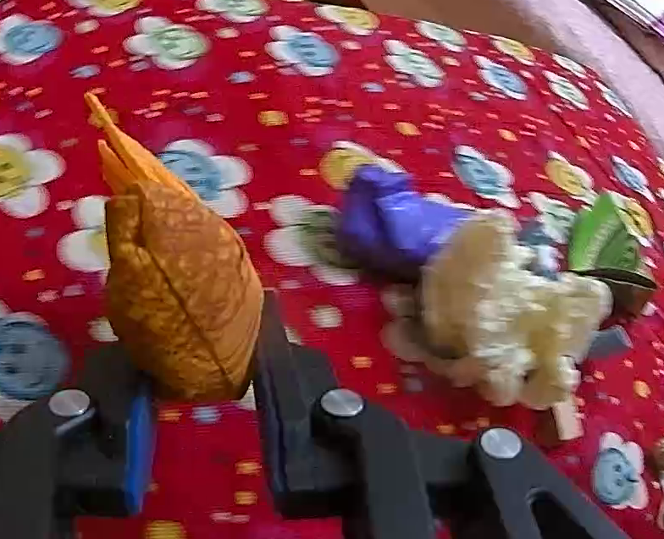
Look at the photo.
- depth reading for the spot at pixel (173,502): 13 cm
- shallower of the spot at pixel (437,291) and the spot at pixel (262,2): the spot at pixel (437,291)
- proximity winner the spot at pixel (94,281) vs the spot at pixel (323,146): the spot at pixel (94,281)
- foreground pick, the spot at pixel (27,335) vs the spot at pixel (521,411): the spot at pixel (27,335)
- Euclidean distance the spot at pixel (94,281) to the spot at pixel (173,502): 8 cm
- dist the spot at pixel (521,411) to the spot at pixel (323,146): 14 cm
